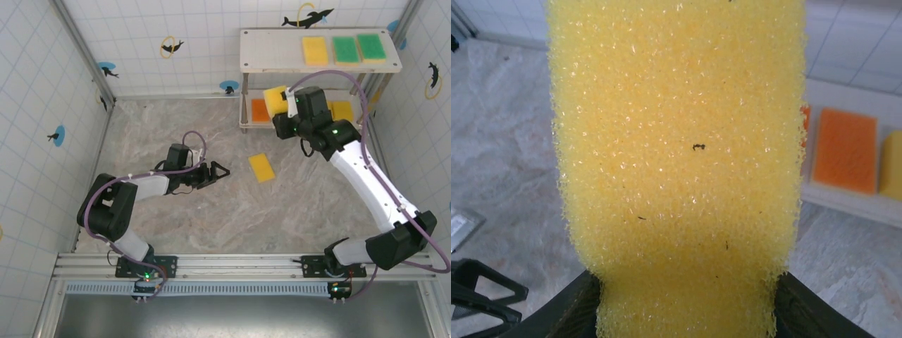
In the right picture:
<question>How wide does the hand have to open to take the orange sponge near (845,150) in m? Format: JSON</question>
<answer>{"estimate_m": 0.072}</answer>
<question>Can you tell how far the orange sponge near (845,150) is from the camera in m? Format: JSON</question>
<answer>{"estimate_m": 0.343}</answer>
